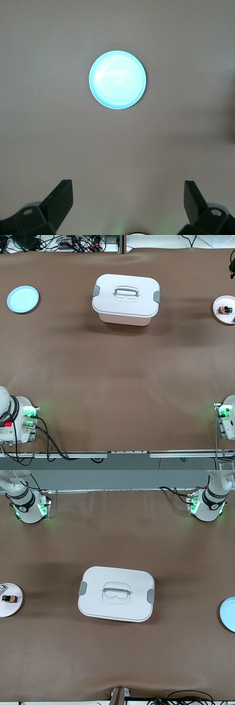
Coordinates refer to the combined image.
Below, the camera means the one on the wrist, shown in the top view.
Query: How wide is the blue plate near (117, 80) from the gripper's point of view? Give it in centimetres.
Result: about 18.7 centimetres
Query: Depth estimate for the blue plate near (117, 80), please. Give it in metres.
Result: about 0.618 metres
